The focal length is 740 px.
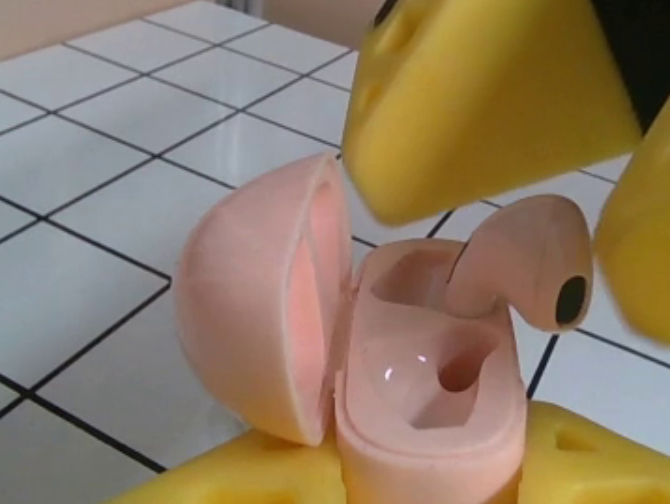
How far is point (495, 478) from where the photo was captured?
0.07 meters

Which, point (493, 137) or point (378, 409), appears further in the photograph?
point (493, 137)

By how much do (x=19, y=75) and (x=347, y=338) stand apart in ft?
1.98

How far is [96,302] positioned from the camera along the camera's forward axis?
408 millimetres

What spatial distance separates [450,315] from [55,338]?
329 mm

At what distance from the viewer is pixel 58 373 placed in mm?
366

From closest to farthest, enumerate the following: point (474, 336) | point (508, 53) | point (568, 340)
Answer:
point (474, 336)
point (508, 53)
point (568, 340)

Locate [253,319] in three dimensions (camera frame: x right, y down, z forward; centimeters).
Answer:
(-0.8, 0.7, 7.7)

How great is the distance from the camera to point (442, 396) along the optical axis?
0.283ft

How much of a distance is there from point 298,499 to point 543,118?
7.9 centimetres

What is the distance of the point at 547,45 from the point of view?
122 millimetres

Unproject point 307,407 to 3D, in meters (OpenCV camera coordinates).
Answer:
(-0.003, 0.016, 0.079)

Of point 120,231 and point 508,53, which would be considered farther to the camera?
point 120,231

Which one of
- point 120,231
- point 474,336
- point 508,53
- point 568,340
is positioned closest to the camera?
point 474,336

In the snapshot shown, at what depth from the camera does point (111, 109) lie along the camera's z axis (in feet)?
1.91

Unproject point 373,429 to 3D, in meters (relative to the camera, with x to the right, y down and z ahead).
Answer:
(0.004, 0.018, 0.078)

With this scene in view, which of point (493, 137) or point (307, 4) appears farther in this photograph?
point (307, 4)

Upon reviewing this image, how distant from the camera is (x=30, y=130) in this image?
21.48 inches

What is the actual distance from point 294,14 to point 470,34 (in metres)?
0.77

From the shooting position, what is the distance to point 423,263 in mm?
103

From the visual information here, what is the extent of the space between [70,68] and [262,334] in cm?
62.0

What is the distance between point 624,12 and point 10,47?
0.62 m

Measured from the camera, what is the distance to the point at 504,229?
95 mm
